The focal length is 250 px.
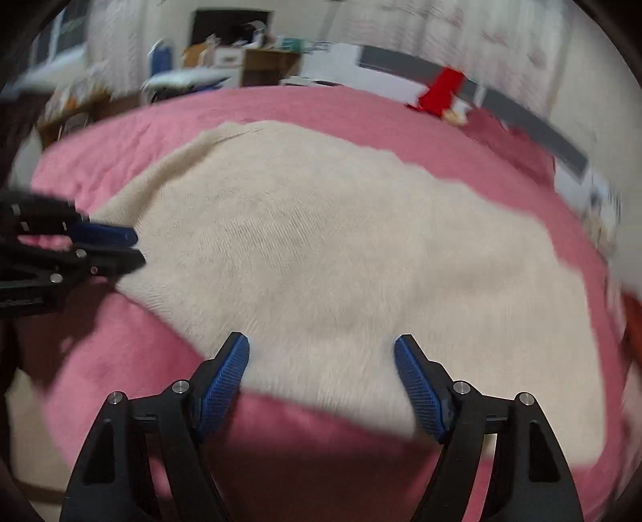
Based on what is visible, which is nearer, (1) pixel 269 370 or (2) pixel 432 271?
(1) pixel 269 370

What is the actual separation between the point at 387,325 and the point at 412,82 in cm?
190.8

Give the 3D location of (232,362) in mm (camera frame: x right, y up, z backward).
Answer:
(-37, -35, -91)

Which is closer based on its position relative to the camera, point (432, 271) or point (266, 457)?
point (266, 457)

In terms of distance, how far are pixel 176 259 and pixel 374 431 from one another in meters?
0.14

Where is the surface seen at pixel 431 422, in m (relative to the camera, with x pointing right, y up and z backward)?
(0.035, -0.049, -0.066)

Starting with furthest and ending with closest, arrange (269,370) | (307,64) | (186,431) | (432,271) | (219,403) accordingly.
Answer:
(307,64), (432,271), (269,370), (219,403), (186,431)

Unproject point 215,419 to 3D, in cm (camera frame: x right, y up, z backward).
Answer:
(-3.6, -4.7, -6.6)

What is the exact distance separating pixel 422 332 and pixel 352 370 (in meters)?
0.05

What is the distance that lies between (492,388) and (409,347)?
0.06 m

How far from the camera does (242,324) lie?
0.373 feet

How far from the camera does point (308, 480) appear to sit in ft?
0.24

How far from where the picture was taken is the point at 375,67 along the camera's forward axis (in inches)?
52.85

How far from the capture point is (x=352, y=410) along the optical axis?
91 millimetres

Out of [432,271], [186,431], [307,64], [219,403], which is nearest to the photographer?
[186,431]

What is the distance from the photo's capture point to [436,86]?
3.973 feet

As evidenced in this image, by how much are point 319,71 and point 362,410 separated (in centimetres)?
225.5

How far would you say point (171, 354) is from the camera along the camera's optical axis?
0.321 ft

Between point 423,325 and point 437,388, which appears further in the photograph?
point 423,325

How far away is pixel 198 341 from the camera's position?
10.5cm

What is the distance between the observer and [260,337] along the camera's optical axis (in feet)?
0.36

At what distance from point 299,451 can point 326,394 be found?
0.090ft

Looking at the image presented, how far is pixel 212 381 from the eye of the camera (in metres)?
0.07
